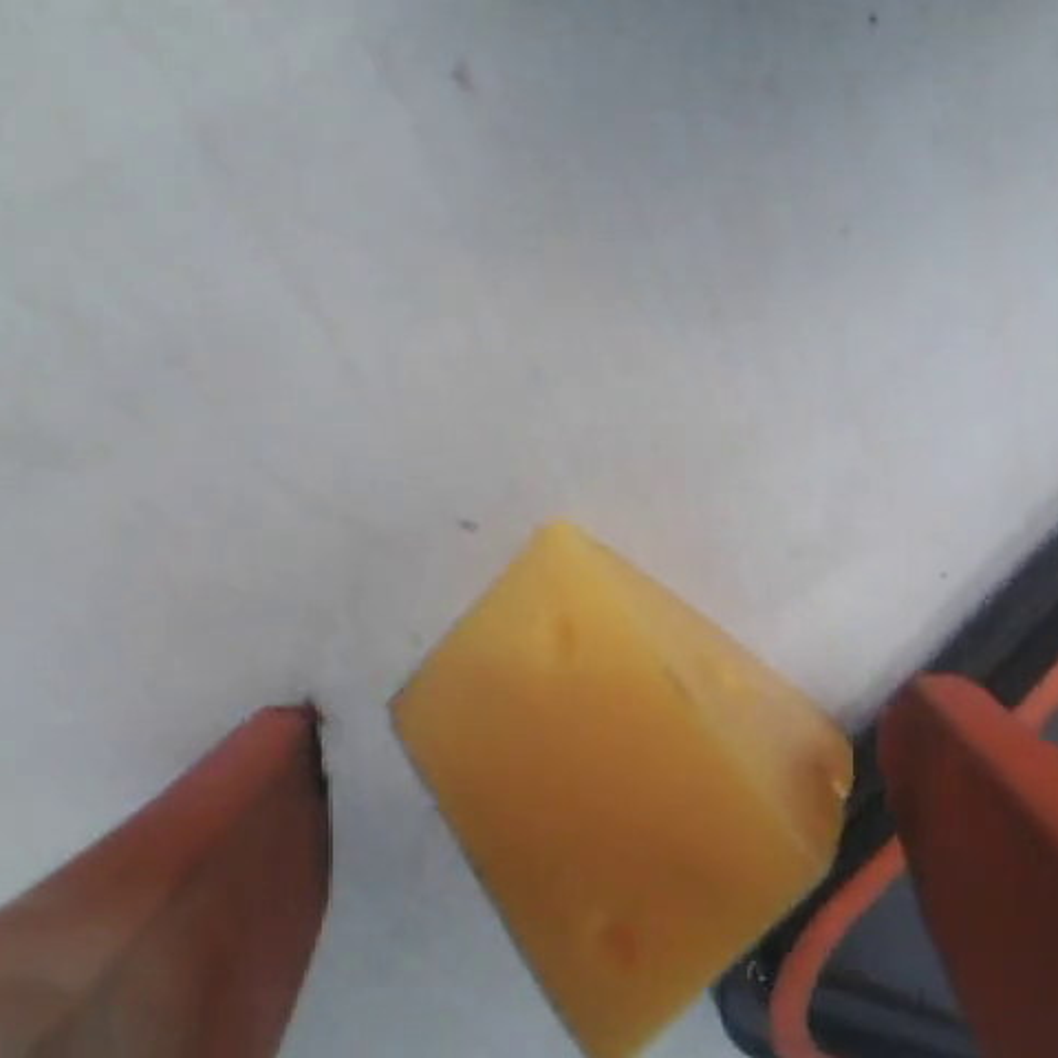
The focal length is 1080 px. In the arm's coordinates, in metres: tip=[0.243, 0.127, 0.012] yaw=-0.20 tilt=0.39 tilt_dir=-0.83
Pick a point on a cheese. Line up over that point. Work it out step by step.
Cheese: pixel (638, 783)
Spot straight below the gripper: (625, 786)
Gap right in the image ≈ -0.002 m
Gap up in the image ≈ 0.009 m
Image right, in the arm's axes = (cos(yaw), sin(yaw)) = (cos(-0.20), sin(-0.20)) = (0.980, -0.199)
Image up, in the arm's axes = (-sin(yaw), cos(yaw)) = (0.199, 0.980)
Move = gap right * image right + gap up * image up = -0.002 * (0.980, -0.199) + 0.009 * (0.199, 0.980) = (0.000, 0.009) m
New position = tip + move = (0.243, 0.127) + (0.000, 0.009) = (0.243, 0.136) m
Distance to move = sqrt(0.000^2 + 0.009^2) = 0.009 m
Lined up to begin with (within 0.02 m)? 0.009 < 0.02, so yes
